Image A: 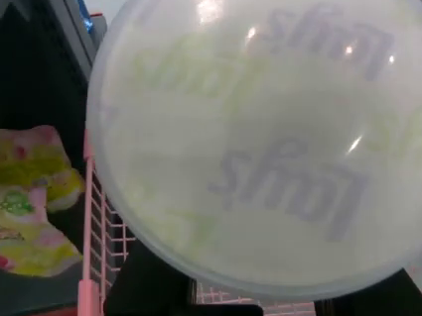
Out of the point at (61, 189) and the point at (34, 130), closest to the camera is the point at (34, 130).
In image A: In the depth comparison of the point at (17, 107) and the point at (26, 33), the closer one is the point at (26, 33).
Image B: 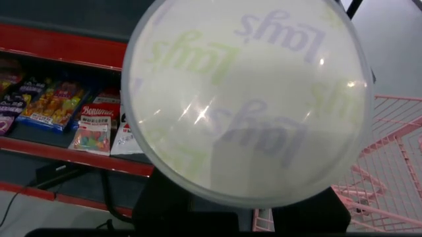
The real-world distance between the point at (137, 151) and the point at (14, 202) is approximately 32 in.
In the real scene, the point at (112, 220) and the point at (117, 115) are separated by 22 in, point to point.
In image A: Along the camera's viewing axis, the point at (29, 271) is 20 in out.
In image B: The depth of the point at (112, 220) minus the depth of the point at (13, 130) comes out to 11 in.
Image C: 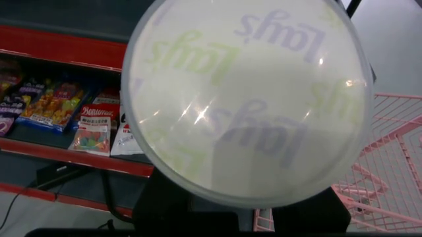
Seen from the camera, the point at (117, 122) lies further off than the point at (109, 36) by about 15 in.
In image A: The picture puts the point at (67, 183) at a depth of 21 in.
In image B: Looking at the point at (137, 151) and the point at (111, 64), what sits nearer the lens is the point at (111, 64).
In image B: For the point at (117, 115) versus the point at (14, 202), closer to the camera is the point at (117, 115).
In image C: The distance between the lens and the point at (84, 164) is 26 in.
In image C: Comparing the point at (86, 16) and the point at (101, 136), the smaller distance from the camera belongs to the point at (86, 16).
